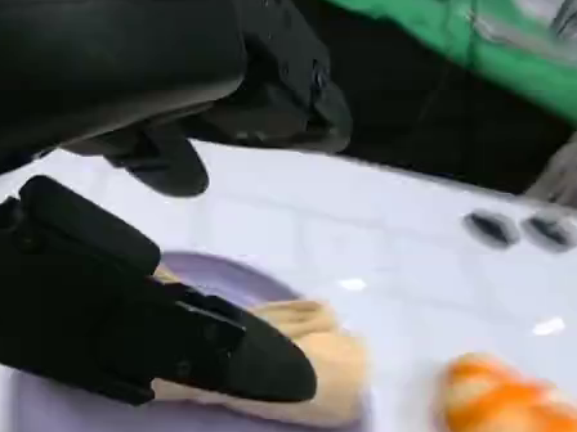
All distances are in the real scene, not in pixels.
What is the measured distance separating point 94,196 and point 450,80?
0.654m

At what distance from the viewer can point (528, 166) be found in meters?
0.940

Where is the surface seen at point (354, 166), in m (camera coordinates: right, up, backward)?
(0.075, 0.057, -0.588)

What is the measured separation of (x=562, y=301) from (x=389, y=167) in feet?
1.610

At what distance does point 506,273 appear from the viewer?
19.86 inches

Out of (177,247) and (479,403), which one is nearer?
(479,403)

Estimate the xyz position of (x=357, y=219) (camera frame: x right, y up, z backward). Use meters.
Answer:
(0.066, -0.003, -0.501)

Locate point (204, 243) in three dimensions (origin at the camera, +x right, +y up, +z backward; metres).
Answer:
(-0.068, -0.022, -0.405)

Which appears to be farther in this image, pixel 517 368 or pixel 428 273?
pixel 428 273

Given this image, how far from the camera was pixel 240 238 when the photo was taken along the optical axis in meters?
0.423

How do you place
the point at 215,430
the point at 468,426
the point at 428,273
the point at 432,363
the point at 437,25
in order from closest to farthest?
the point at 215,430
the point at 468,426
the point at 432,363
the point at 428,273
the point at 437,25

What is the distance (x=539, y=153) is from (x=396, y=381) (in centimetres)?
71.6

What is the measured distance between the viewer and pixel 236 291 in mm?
351

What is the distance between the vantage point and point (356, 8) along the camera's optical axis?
80.4 cm

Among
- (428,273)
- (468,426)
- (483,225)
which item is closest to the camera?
(468,426)

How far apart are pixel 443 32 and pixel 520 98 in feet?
0.565

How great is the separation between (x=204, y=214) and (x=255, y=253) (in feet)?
0.196

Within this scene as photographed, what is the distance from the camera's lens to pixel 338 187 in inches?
21.19

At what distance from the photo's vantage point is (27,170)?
0.409m

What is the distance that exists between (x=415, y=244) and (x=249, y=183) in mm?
170

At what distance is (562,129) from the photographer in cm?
89.7

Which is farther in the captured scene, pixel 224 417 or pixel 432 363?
pixel 432 363

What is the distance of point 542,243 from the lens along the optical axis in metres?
0.574
